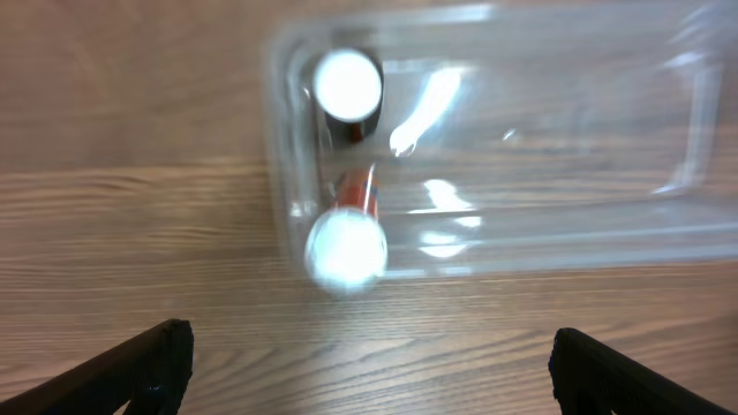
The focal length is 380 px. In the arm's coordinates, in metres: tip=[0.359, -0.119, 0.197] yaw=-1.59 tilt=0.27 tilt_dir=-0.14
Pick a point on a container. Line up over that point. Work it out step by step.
Container: at (549, 150)
Where the gripper would land: (363, 259)
Offset right in the image ≈ 0.147 m
Offset up in the image ≈ 0.041 m
Image right, in the arm's axes = (cos(yaw), sin(yaw)) = (cos(-1.59), sin(-1.59)) = (-0.019, -1.000)
Image up, in the arm's axes = (-sin(yaw), cos(yaw)) = (1.000, -0.019)
Move = offset right × image right + offset up × image up = 0.147 × (-0.019, -1.000) + 0.041 × (1.000, -0.019) = (0.038, -0.148) m
Target = tip + move = (0.359, -0.119) + (0.038, -0.148) = (0.397, -0.267) m
Length of the move = √(0.038² + (-0.148)²) = 0.153 m
Lined up already (within 0.02 m)? 0.153 ≥ 0.02, so no
